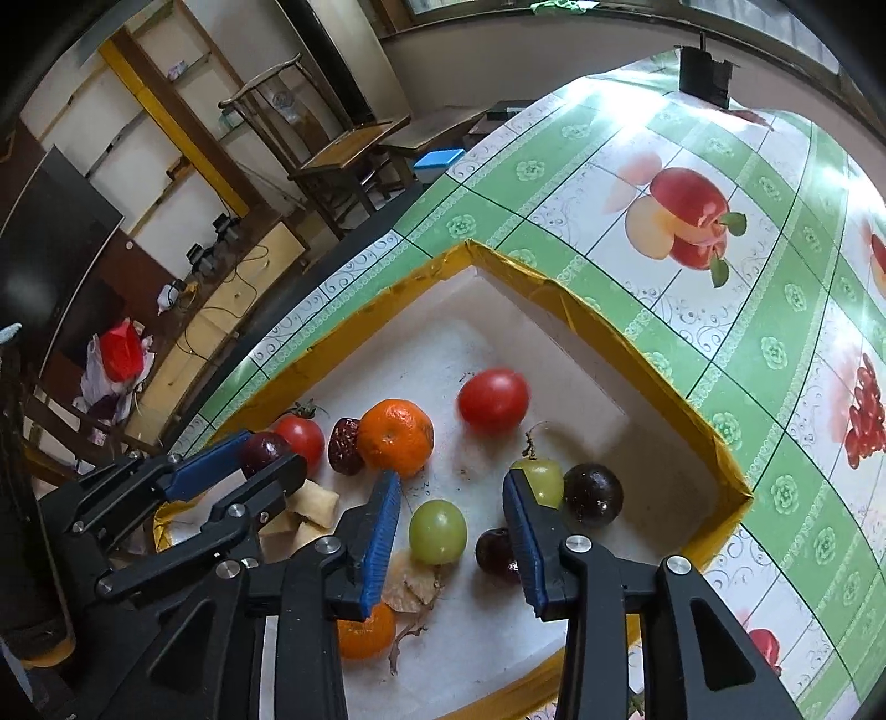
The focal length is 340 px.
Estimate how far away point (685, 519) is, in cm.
11.7
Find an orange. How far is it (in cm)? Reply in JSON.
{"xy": [395, 436], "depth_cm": 14.6}
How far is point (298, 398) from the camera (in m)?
0.188
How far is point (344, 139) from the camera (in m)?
1.151
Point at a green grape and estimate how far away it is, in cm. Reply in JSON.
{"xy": [438, 528], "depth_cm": 13.3}
